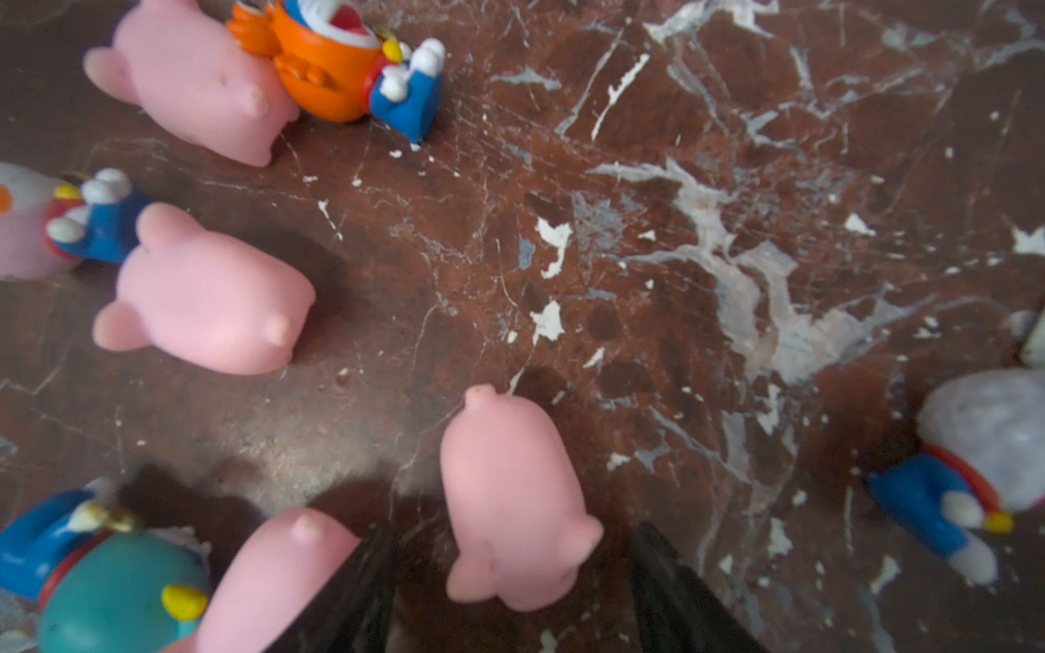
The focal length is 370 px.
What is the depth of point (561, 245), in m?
0.110
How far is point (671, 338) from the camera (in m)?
0.106
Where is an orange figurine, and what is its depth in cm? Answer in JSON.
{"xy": [346, 75], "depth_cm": 9.5}
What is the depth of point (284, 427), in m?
0.105
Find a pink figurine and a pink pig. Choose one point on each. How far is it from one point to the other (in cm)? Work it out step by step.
Pink figurine: at (528, 534), depth ≈ 7.9 cm
Pink pig: at (176, 66), depth ≈ 9.2 cm
Offset in the image plane ≈ 13.5 cm
Depth offset = 9.2 − 7.9 = 1.3 cm
Total distance = √(offset in the image plane² + depth offset²) = √(13.5² + 1.3²) = 13.6 cm
